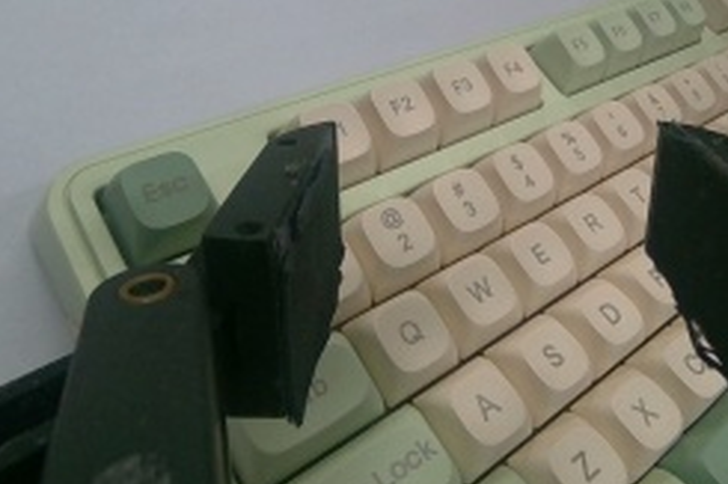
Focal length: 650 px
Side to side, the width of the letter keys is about 16 mm.
